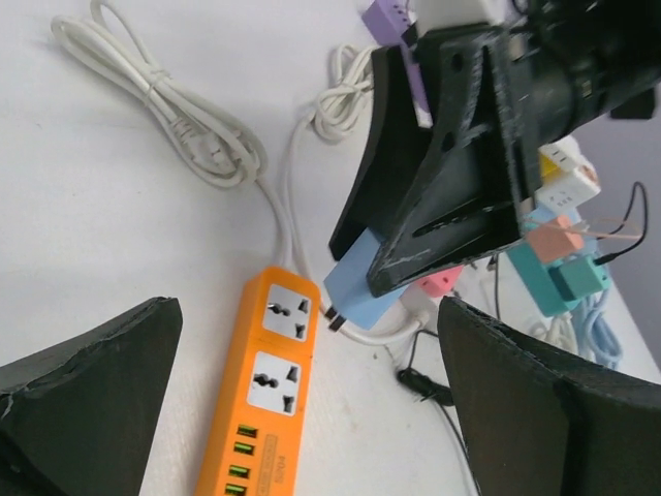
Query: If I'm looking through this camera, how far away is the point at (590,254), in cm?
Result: The camera is 49.5 cm from the point at (590,254).
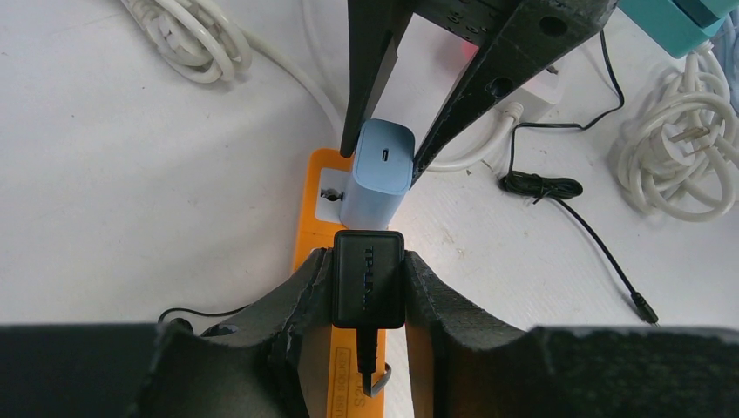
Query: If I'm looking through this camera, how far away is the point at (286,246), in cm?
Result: The camera is 23.0 cm from the point at (286,246).
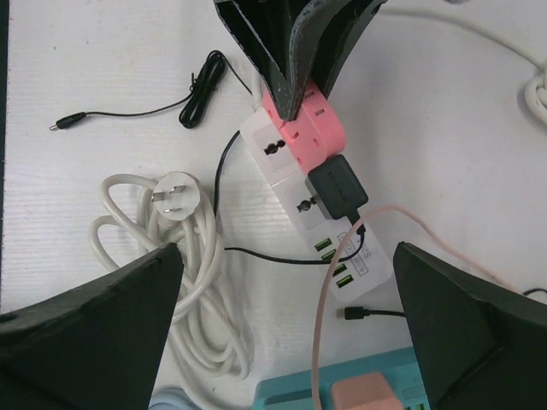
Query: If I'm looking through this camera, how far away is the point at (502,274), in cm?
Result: The camera is 28.6 cm from the point at (502,274).
